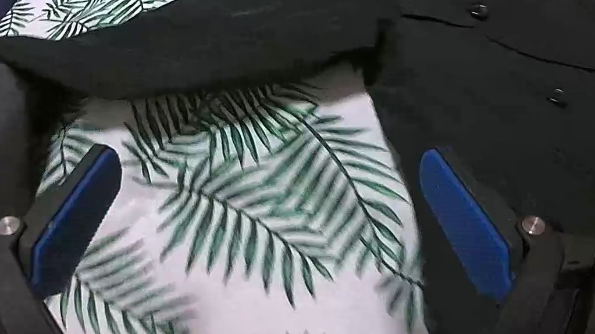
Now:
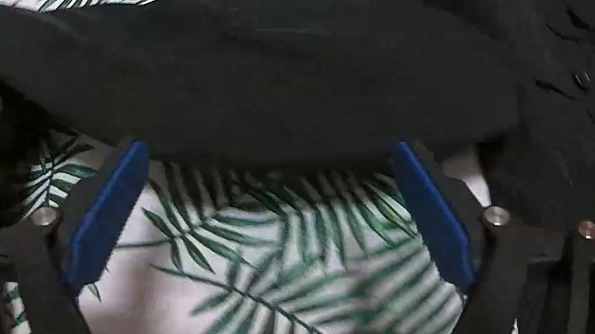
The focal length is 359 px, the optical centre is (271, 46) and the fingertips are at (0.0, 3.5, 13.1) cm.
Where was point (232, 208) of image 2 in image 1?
[179, 136]
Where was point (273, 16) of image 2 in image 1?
[204, 10]
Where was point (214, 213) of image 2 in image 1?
[168, 140]
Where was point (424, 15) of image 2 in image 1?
out of view
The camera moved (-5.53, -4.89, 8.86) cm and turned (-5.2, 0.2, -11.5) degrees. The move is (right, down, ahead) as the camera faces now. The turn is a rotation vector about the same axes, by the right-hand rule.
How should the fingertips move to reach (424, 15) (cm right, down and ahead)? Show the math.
Match in image 1: out of view, so can't triangulate
Depth by eye ~ 19.9 cm
Right of the camera ~ 9.1 cm
Down from the camera ~ -1.8 cm
Offset = (right, down, depth) - fingertips = (9.1, -1.8, 19.9) - (0.0, 3.5, 13.1) = (9.1, -5.3, 6.8) cm
Is that point where the fingertips would close? no
